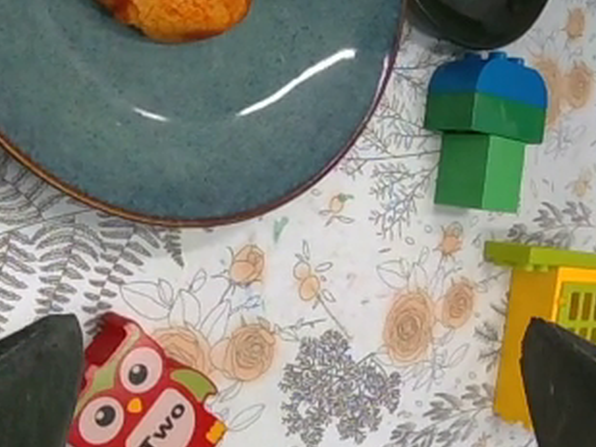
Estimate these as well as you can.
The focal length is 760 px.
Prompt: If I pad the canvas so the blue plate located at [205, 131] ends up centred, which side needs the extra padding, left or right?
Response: left

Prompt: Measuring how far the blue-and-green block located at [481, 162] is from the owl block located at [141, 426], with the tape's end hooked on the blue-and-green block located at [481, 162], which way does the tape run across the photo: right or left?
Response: left

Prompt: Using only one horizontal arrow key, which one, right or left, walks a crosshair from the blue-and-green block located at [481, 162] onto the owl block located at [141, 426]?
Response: left

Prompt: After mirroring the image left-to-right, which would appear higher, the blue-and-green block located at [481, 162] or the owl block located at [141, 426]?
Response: the blue-and-green block

